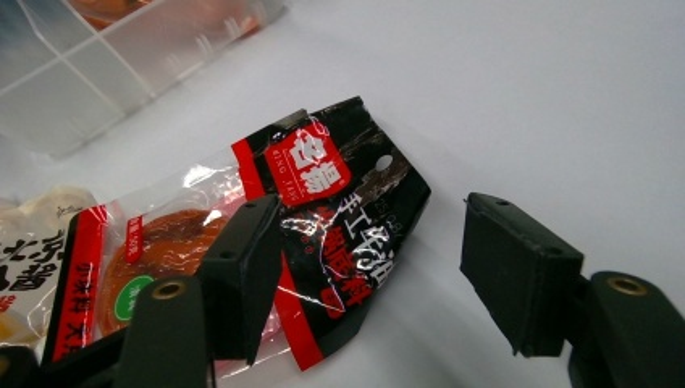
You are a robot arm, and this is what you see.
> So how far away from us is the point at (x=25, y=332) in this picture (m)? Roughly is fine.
The point at (x=25, y=332) sits about 0.14 meters away.
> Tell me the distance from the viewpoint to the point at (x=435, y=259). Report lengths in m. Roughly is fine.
It's 0.13 meters away.
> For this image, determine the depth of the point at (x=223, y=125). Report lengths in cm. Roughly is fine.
Approximately 21 centimeters.
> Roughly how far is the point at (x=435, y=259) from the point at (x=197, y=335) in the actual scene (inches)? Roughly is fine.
My estimate is 4 inches.
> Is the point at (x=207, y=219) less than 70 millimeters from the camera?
nope
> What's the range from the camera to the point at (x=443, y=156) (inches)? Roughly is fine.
Somewhere near 6 inches.
